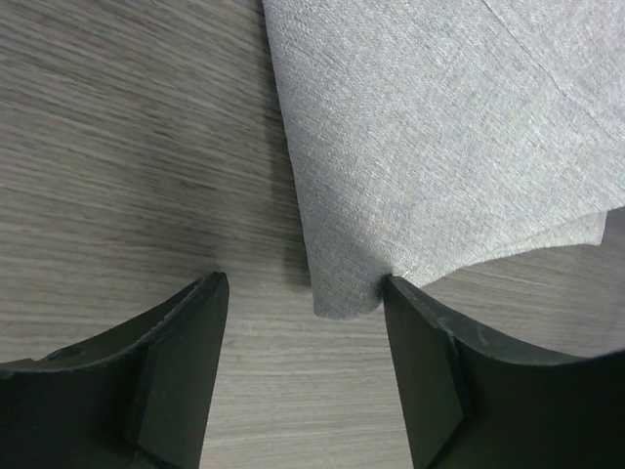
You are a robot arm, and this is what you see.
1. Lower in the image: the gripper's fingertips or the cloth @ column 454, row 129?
The gripper's fingertips
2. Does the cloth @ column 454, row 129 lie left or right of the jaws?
Right
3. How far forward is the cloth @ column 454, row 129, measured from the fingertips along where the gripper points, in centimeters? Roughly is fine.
6 centimeters
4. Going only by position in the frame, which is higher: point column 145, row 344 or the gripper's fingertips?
The gripper's fingertips
